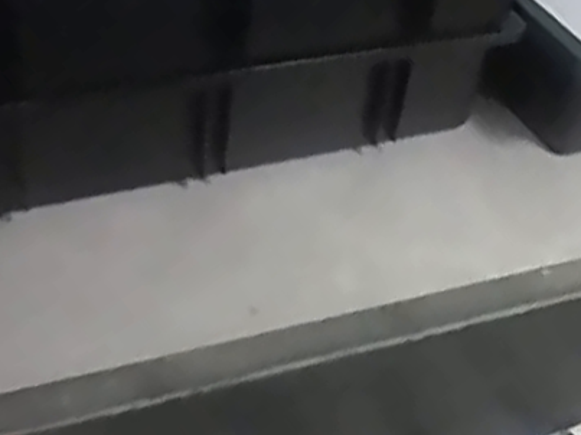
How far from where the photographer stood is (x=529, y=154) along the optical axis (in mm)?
727

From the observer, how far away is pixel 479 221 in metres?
0.67

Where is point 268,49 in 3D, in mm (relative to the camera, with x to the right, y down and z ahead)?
(-13, -101, 603)

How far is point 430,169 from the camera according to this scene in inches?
27.23

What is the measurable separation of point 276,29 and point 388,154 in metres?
0.16

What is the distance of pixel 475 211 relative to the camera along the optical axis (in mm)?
671

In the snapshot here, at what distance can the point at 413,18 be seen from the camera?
2.083 feet

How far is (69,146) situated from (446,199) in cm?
24.5

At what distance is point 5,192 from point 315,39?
20.8 cm

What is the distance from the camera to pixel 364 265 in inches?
23.86

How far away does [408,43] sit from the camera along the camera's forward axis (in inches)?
25.64

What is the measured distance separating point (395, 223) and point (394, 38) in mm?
120

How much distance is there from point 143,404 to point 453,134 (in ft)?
1.35

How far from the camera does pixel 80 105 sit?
583 mm

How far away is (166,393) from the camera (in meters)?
0.37

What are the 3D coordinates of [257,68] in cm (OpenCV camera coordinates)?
(-2.0, -9.1, 61.0)

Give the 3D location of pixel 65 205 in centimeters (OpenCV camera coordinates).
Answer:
(-14.1, -0.8, 63.9)
